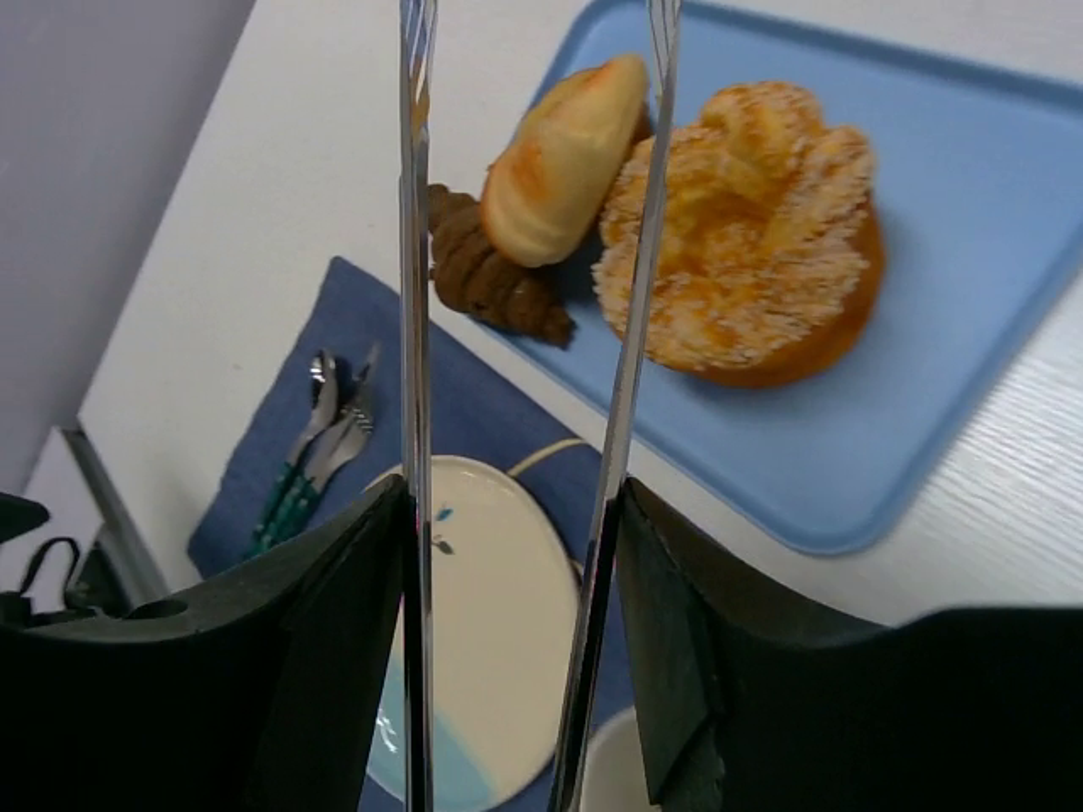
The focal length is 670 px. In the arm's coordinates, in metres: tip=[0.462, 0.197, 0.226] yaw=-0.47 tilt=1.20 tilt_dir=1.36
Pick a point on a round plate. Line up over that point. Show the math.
Round plate: at (505, 601)
Spot straight below the gripper: (759, 534)
Error right in the image: about -0.147 m
Error up in the image: about -0.035 m
Image right, in the arm's axes = (cos(yaw), sin(yaw)) = (cos(-0.47), sin(-0.47)) = (0.892, -0.453)
Image up, in the arm's axes = (-sin(yaw), cos(yaw)) = (0.453, 0.892)
Move = error right * image right + error up * image up = -0.147 * (0.892, -0.453) + (-0.035) * (0.453, 0.892) = (-0.147, 0.035) m
New position = tip + move = (0.462, 0.197) + (-0.147, 0.035) = (0.315, 0.232) m
Distance to move = sqrt((-0.147)^2 + 0.035^2) = 0.151 m
Already lined up (within 0.02 m)? 0.151 >= 0.02, so no
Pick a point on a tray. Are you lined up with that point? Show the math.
Tray: at (821, 457)
Spot straight below the gripper: (759, 534)
Error right in the image: about 0.031 m
Error up in the image: about 0.034 m
Image right, in the arm's axes = (cos(yaw), sin(yaw)) = (cos(-0.47), sin(-0.47)) = (0.892, -0.453)
Image up, in the arm's axes = (-sin(yaw), cos(yaw)) = (0.453, 0.892)
Move = error right * image right + error up * image up = 0.031 * (0.892, -0.453) + 0.034 * (0.453, 0.892) = (0.043, 0.016) m
New position = tip + move = (0.462, 0.197) + (0.043, 0.016) = (0.505, 0.213) m
Distance to move = sqrt(0.043^2 + 0.016^2) = 0.046 m
Lined up (within 0.02 m)? 0.046 >= 0.02, so no
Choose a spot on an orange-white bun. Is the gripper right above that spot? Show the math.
Orange-white bun: at (547, 186)
Spot straight below the gripper: (759, 534)
Error right in the image: about -0.053 m
Error up in the image: about 0.145 m
Image right, in the arm's axes = (cos(yaw), sin(yaw)) = (cos(-0.47), sin(-0.47)) = (0.892, -0.453)
Image up, in the arm's axes = (-sin(yaw), cos(yaw)) = (0.453, 0.892)
Move = error right * image right + error up * image up = -0.053 * (0.892, -0.453) + 0.145 * (0.453, 0.892) = (0.018, 0.153) m
New position = tip + move = (0.462, 0.197) + (0.018, 0.153) = (0.480, 0.350) m
Distance to move = sqrt(0.018^2 + 0.153^2) = 0.154 m
Lined up (within 0.02 m)? 0.154 >= 0.02, so no
